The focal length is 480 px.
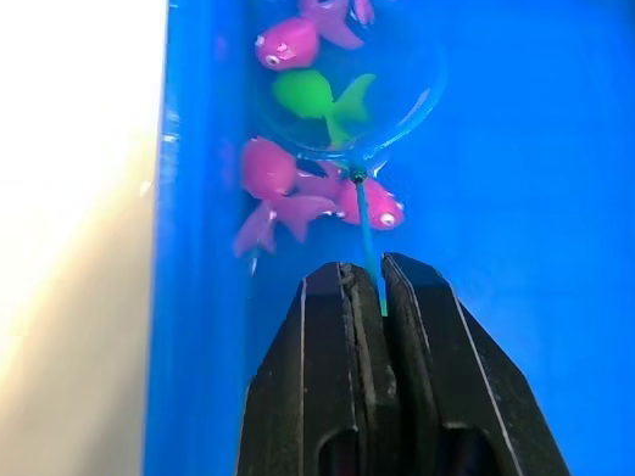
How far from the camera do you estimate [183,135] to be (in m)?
0.110

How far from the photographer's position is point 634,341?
16.6 cm

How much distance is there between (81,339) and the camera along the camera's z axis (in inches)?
6.91

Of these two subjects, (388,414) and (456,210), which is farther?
(456,210)

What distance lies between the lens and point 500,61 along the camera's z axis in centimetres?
17.9

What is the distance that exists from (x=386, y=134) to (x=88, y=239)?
0.386ft

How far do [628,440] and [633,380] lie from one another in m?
0.021

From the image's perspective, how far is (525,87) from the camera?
0.584 feet

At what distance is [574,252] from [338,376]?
0.470 ft

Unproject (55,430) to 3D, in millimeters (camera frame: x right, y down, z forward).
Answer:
(-92, 67, 170)

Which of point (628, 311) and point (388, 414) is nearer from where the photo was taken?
point (388, 414)

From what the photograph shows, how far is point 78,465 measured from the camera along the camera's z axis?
16.8 centimetres

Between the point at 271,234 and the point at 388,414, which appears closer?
the point at 388,414

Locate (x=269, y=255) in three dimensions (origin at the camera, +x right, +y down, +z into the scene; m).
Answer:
(-0.016, 0.006, 0.159)

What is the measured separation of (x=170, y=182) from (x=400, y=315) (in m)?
0.060

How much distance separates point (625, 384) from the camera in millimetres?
164

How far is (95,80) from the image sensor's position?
0.195m

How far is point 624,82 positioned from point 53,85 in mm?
227

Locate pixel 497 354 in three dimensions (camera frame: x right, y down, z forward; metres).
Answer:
(0.024, 0.016, 0.064)

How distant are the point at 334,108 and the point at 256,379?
0.123 metres

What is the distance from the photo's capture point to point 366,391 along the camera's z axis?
0.061 meters
